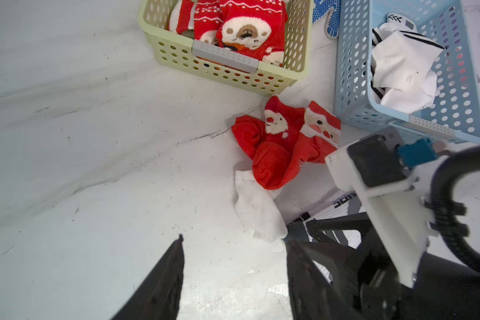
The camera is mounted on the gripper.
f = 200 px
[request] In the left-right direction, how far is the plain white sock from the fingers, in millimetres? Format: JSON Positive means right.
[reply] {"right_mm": 26}
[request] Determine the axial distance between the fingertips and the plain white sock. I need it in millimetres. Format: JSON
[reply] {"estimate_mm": 126}
